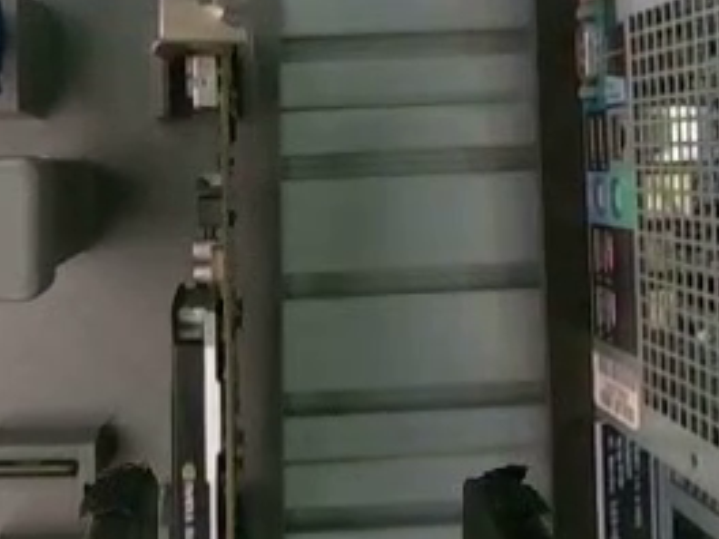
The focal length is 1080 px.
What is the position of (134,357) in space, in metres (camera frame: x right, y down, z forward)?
(-0.075, 0.029, 0.355)

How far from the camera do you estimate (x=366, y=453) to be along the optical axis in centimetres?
37.4

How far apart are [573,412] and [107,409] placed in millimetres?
153

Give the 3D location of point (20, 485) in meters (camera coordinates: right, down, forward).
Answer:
(-0.107, 0.068, 0.334)

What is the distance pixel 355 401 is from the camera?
37.1 cm

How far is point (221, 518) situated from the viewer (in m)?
0.288

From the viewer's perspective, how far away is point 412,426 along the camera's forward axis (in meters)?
0.374

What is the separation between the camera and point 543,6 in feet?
1.134

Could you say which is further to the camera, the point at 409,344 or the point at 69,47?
the point at 409,344

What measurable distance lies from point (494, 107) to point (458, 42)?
0.025m

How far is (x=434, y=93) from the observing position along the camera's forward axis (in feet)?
1.189

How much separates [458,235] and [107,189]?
0.119 metres

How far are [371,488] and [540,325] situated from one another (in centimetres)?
8.0

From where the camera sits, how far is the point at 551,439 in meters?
0.363

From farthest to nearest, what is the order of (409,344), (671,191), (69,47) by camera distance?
(409,344) > (69,47) > (671,191)

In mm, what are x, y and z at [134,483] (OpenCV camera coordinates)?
(-30, 28, 142)

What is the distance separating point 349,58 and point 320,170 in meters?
0.039

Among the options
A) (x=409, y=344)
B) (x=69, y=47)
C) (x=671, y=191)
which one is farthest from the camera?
(x=409, y=344)

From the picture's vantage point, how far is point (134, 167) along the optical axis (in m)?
0.349

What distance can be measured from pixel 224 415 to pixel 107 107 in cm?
11.9

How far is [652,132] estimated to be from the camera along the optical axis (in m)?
0.299

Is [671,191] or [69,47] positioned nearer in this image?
[671,191]
